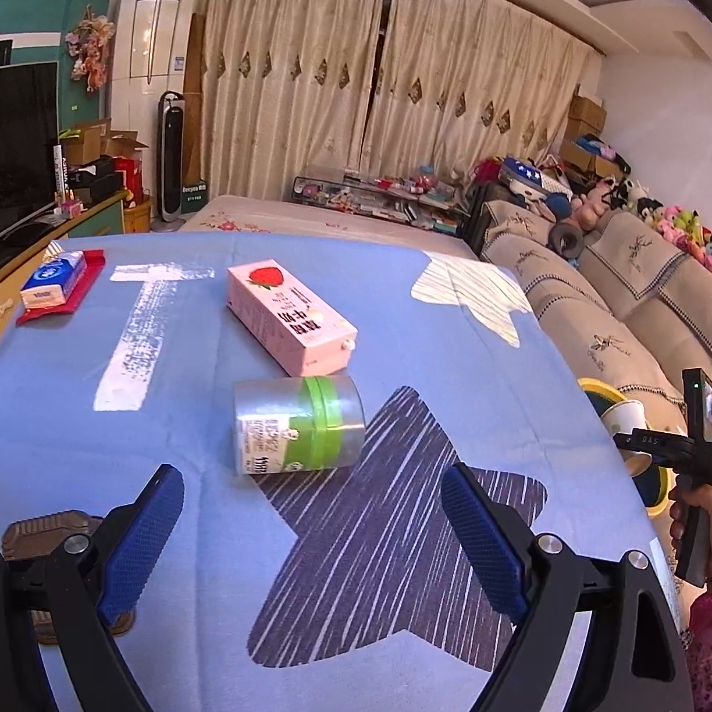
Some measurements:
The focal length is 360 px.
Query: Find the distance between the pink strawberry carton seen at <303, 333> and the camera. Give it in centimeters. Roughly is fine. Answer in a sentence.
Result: Measured from the camera, the pink strawberry carton seen at <303, 333> is 24 centimeters away.
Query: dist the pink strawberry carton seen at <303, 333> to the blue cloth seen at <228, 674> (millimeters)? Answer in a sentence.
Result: The blue cloth seen at <228, 674> lies at a distance from the pink strawberry carton seen at <303, 333> of about 209 millimeters.
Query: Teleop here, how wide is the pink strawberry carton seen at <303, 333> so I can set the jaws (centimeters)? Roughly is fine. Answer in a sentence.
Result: Side to side, the width of the pink strawberry carton seen at <303, 333> is about 6 centimeters.
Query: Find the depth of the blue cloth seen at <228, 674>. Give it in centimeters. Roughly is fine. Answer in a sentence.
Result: In this image, the depth of the blue cloth seen at <228, 674> is roughly 12 centimeters.
